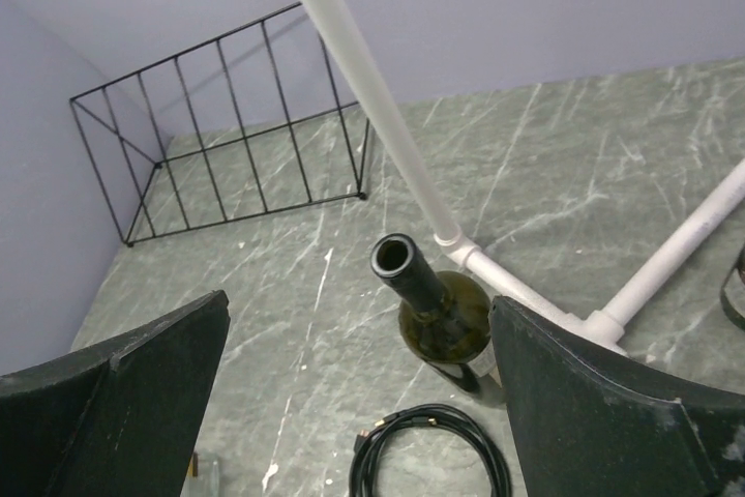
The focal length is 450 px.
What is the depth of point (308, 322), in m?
0.62
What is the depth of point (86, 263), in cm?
85.8
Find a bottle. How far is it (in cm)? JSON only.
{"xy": [447, 302], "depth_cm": 31.2}
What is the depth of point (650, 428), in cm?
6.2
